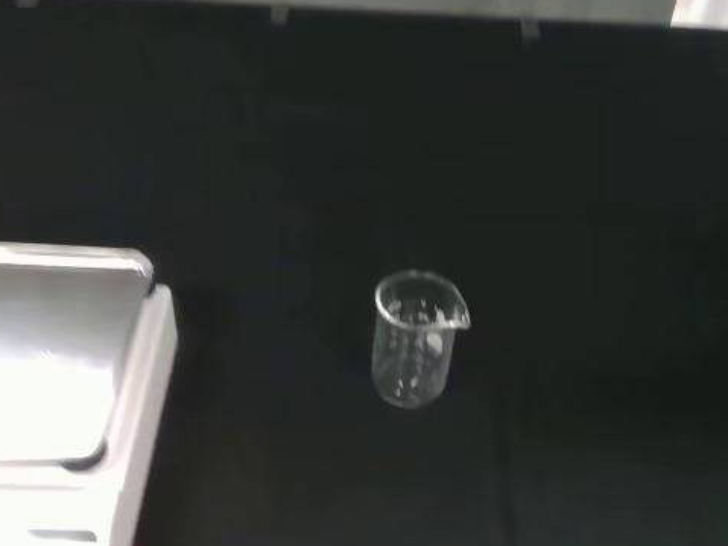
Can you tell if the point at x=458, y=279 is more than 300 millimeters away from the camera? Answer yes or no.
yes
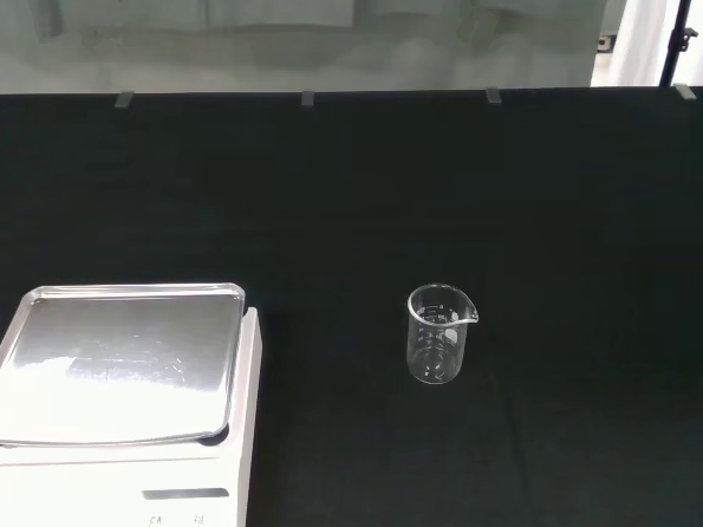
Can you tell if the point at x=6, y=115 is more than 600 millimeters away from the camera? Answer yes or no.
yes
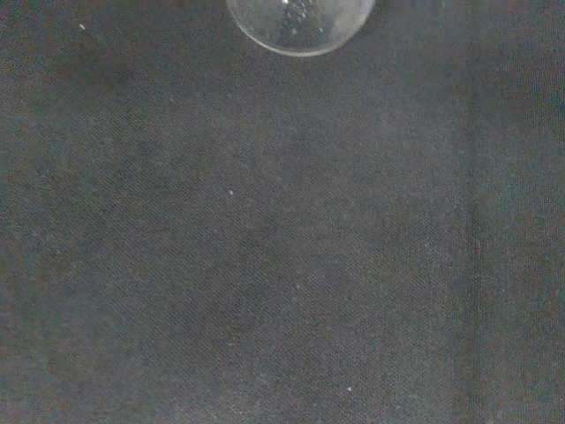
Can you tell if the point at x=192, y=69 is more than 380 millimeters away from the camera? Answer yes or no.
no
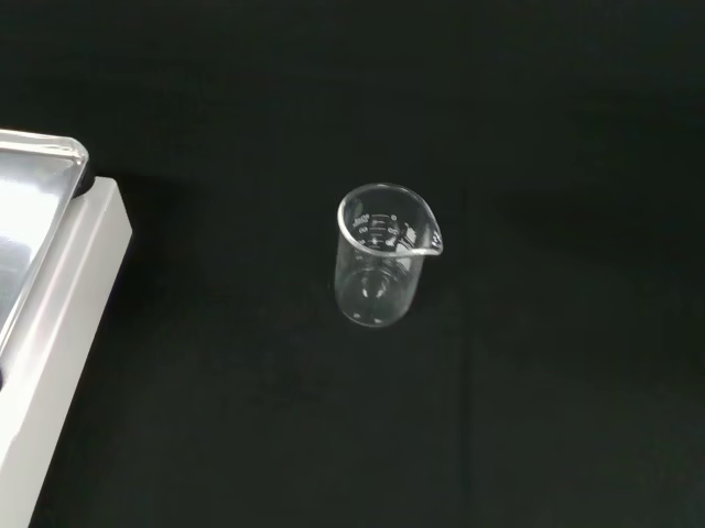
Can you tell if the point at x=389, y=344 is more than 600 millimeters away from the camera? Answer yes or no.
no
